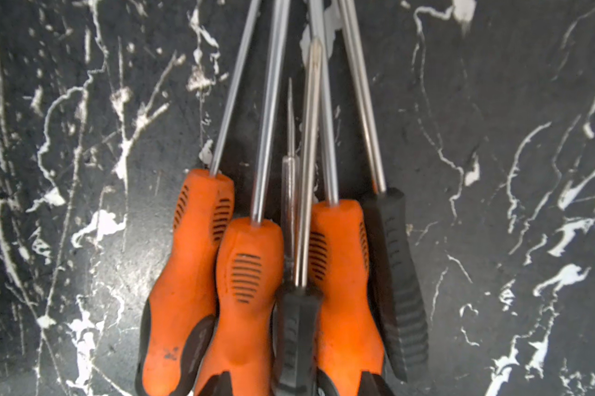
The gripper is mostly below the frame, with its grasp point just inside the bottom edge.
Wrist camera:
Cam view up-or-down from the tool axis for the black-handled screwdriver @ 297,325 ... up
